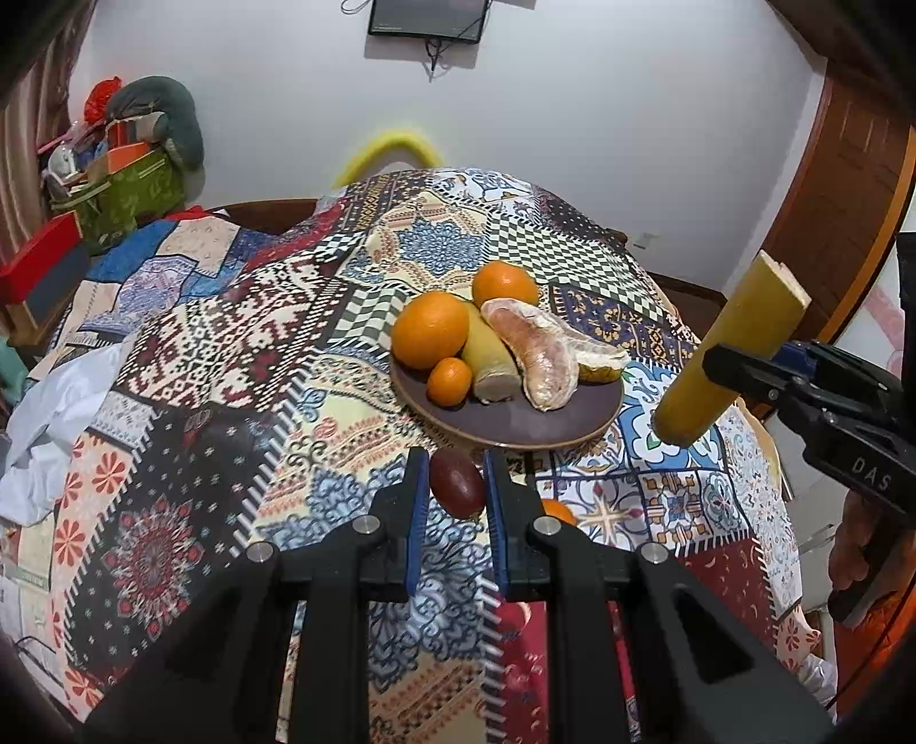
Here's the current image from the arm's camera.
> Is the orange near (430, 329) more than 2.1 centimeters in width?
yes
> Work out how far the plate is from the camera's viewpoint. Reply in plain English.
About 25.0 centimeters from the camera.
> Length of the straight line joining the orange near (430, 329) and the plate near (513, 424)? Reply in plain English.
approx 9.1 centimeters
